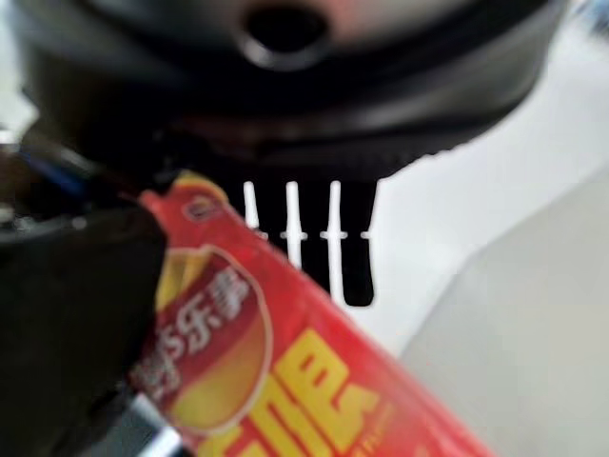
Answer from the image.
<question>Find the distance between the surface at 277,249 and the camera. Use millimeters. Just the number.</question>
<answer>112</answer>
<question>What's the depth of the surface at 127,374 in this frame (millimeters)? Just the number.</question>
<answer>72</answer>
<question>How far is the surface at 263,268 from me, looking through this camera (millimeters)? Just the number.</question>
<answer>89</answer>
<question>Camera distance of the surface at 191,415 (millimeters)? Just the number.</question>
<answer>81</answer>
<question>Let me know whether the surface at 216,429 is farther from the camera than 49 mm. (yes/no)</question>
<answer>Yes</answer>
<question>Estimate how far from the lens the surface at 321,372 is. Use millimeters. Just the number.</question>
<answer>81</answer>
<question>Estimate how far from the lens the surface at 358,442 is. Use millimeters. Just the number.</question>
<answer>75</answer>
